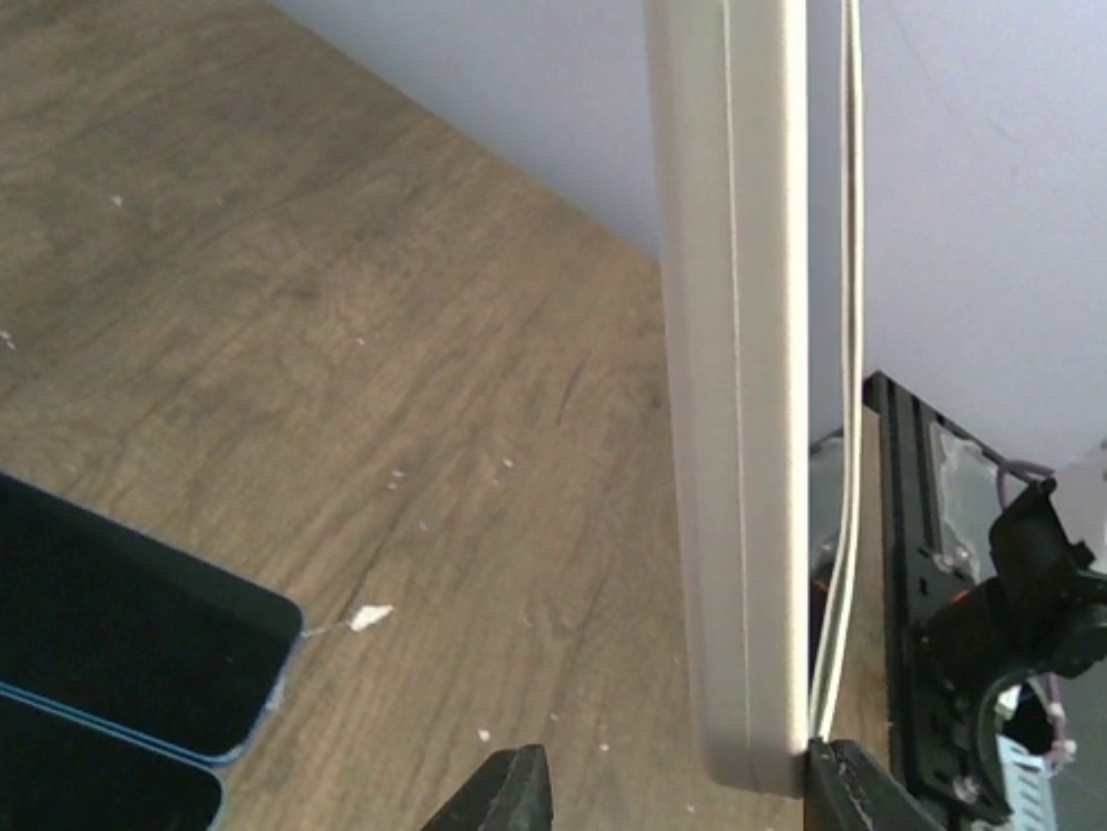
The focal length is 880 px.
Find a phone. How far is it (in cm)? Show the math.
Location: (74, 615)
Endpoints: (51, 705), (128, 531)
Size in the image = √((128 - 51)² + (705 - 531)²) = 190 px
Actual size ≈ 6.8 cm
Distance = focal length × actual size / size in the image = 880 × 6.8 / 190 = 31.5 cm
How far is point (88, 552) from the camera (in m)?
0.312
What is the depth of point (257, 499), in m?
0.373
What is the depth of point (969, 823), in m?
0.496
